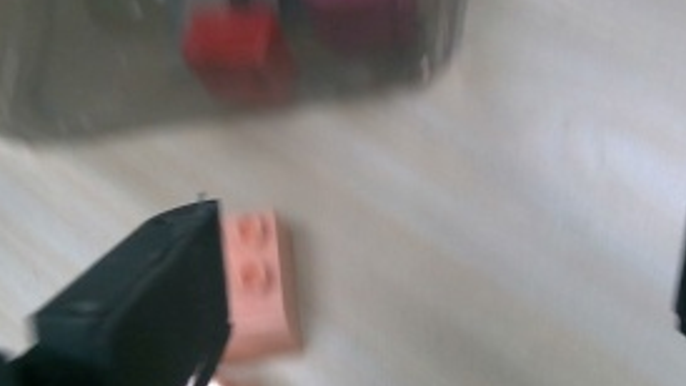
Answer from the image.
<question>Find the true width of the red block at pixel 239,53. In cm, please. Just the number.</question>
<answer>3.7</answer>
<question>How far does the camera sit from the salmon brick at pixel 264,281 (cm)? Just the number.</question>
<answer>17.4</answer>
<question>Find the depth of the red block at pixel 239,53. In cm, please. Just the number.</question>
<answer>18.8</answer>
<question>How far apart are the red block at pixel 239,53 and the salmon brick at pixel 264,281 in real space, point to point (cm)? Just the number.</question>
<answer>7.9</answer>
